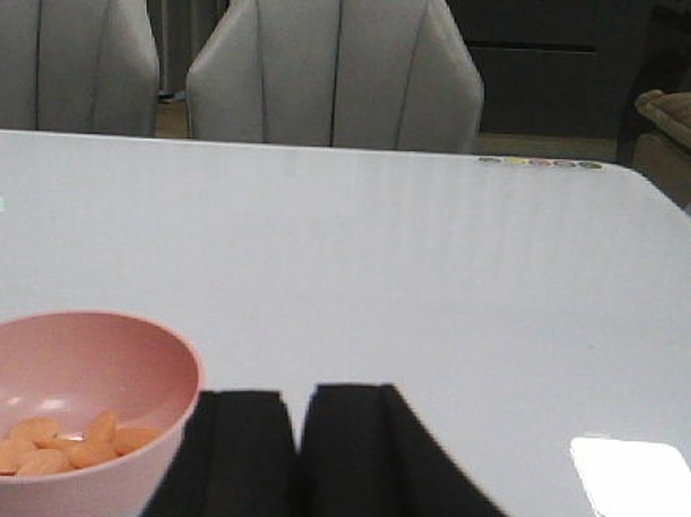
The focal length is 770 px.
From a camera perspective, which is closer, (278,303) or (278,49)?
(278,303)

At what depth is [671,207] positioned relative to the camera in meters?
0.785

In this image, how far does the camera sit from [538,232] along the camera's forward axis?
70.6cm

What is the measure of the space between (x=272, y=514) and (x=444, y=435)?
355 millimetres

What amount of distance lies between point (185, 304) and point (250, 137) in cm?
75.7

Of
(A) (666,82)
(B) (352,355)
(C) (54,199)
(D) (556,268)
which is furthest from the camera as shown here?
(A) (666,82)

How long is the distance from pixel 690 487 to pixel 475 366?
5.27 inches

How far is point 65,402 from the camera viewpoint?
0.402 metres

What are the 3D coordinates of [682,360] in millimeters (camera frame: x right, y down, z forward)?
(215, 65, 527)

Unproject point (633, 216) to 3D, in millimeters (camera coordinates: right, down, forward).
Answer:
(267, -40, 755)

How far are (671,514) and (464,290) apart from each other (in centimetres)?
23.2

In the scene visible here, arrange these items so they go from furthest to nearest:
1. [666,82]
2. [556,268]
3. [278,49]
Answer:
1. [666,82]
2. [278,49]
3. [556,268]

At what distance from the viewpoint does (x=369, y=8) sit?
4.166ft

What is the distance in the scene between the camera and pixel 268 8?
1.259 metres

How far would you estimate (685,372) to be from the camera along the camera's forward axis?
51.3 cm

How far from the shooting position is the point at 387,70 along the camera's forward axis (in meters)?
1.268

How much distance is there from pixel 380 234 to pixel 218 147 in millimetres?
292

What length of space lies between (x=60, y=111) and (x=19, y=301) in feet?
2.875

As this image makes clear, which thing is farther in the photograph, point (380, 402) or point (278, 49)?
point (278, 49)

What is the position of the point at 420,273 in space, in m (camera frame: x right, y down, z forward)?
(0.058, 0.012, 0.614)

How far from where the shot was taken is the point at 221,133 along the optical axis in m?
1.224

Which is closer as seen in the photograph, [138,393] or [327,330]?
[138,393]

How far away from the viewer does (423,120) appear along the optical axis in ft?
4.077
